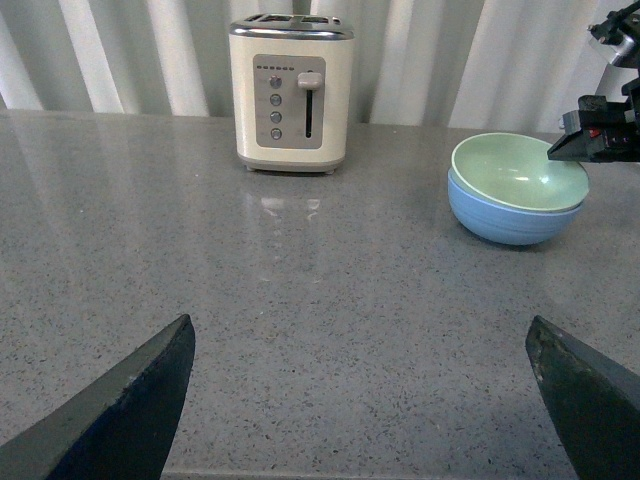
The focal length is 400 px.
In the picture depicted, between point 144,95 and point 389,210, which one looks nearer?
point 389,210

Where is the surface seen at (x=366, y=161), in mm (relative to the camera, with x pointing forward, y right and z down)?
(622, 73, -131)

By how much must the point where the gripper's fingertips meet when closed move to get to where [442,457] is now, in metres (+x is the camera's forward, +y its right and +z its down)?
(0.121, 0.060, 0.098)

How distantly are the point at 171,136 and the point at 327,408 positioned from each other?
0.598 metres

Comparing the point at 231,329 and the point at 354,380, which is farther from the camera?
the point at 231,329

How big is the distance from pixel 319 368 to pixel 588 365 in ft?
0.686

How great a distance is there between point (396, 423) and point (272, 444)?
0.075 meters

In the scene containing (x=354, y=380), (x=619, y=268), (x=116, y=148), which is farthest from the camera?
(x=116, y=148)

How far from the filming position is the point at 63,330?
0.294m

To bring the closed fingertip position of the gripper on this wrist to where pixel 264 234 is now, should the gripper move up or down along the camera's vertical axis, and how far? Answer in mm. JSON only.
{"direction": "up", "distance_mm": 33}

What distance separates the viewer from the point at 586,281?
371 millimetres

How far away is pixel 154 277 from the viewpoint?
353mm

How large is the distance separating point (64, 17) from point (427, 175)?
0.672 m

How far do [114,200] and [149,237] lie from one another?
10.9cm

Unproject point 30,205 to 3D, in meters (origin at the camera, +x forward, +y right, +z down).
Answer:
(0.462, -0.338, -0.047)

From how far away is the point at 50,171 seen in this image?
0.549 meters

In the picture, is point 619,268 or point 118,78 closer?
point 619,268

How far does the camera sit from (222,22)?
0.693 metres

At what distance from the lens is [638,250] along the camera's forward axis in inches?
16.57

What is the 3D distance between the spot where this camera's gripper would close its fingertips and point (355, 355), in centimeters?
19.3

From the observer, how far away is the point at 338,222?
45.2 cm

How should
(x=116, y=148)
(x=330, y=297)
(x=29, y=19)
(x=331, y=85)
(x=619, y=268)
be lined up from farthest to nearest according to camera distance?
(x=29, y=19) > (x=116, y=148) > (x=331, y=85) > (x=619, y=268) > (x=330, y=297)

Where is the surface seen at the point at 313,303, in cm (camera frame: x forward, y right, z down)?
(33.2, -0.5, 4.8)

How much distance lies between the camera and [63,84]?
30.04 inches

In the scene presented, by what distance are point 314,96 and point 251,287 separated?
10.07 inches

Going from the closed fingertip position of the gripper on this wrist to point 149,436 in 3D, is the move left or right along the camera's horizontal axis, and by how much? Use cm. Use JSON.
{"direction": "left", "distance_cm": 4.3}

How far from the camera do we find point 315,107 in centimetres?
48.4
